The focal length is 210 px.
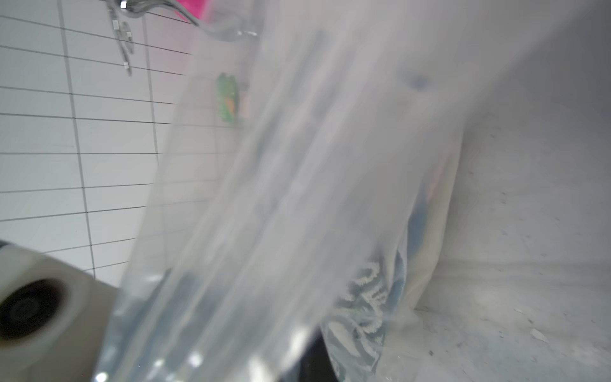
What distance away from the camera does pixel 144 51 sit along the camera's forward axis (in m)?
0.59

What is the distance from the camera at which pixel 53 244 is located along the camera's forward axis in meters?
0.53

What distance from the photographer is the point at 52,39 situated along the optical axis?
50.8 centimetres

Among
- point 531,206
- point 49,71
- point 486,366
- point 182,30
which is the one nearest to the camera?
point 531,206

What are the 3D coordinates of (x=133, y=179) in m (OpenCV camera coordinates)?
(-0.462, -0.032, 0.602)

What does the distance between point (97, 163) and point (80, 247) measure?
0.688 feet

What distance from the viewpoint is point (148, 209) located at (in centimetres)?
56.6

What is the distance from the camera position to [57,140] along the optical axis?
20.59 inches

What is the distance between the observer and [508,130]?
0.16m

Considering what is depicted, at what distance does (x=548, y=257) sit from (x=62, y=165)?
854 millimetres

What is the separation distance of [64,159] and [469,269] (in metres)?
0.82

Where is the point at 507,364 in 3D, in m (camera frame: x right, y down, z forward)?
(0.167, 0.128, 0.169)

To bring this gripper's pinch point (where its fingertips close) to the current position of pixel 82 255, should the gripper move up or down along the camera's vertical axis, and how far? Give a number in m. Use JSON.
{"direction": "down", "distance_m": 0.106}

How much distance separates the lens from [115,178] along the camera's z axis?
58.2cm

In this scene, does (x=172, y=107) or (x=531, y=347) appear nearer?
(x=531, y=347)

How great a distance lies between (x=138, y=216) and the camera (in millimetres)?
615

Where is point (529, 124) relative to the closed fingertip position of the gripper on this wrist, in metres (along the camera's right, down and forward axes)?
(0.161, -0.094, 0.053)

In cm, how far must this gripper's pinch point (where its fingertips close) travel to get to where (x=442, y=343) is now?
20.2

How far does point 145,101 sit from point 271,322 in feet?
2.20

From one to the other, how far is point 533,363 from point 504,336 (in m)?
0.02

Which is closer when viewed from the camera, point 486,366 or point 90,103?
point 486,366

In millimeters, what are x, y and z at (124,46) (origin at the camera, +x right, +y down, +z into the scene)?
(-465, -362, 573)

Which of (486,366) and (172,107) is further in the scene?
(172,107)

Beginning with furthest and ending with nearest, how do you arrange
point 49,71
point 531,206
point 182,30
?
1. point 182,30
2. point 49,71
3. point 531,206

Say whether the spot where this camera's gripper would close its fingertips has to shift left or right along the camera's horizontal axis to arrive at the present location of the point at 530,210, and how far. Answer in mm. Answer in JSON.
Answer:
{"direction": "right", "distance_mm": 164}

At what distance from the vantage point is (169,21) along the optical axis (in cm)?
61.8

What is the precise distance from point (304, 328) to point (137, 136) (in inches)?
25.85
